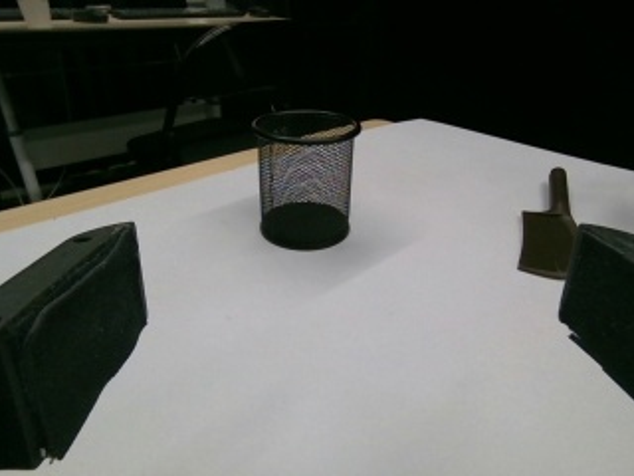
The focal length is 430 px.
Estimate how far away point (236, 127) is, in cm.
140.4
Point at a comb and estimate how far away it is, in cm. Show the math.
Pixel: (547, 227)
Endpoints: (521, 220), (574, 224)
Size in the image = sqrt((574 - 521)^2 + (224 - 220)^2) = 53 px
Physical size ≈ 4.8 cm
Depth = focal length * physical size / size in the image = 430 * 4.8 / 53 = 38.9 cm
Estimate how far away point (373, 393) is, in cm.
24.3
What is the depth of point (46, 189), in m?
1.691
